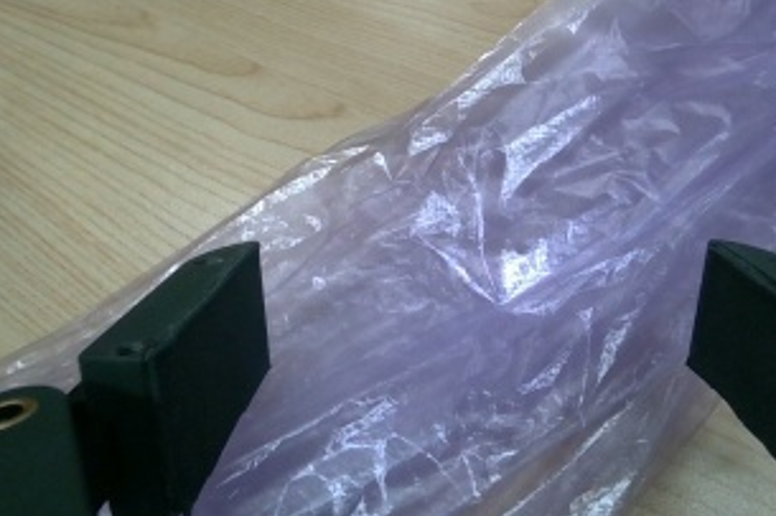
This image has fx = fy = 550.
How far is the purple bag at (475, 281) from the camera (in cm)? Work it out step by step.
Actual size ~ 10.7 cm
Opposite edges: (376, 130), (623, 507)
Size in pixels = sqrt((623 - 376)**2 + (507 - 130)**2) = 451 px
Distance from the camera = focal length * actual size / size in pixels = 550 * 10.7 / 451 = 13.0 cm
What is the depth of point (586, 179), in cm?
14.0
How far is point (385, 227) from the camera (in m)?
0.136
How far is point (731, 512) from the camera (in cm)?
10.1
